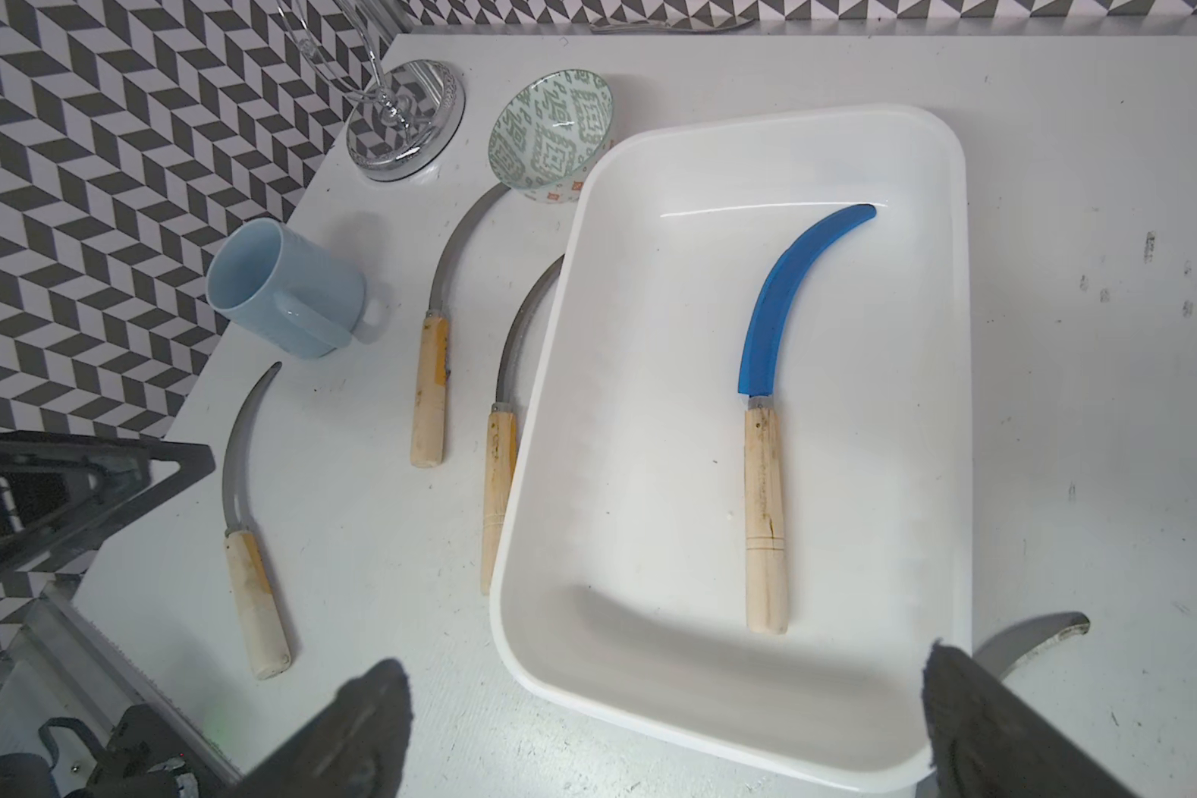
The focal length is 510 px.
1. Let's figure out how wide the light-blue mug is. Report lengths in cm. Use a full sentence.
The width of the light-blue mug is 9.7 cm.
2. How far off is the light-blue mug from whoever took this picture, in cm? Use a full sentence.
The light-blue mug lies at roughly 45.5 cm from the camera.
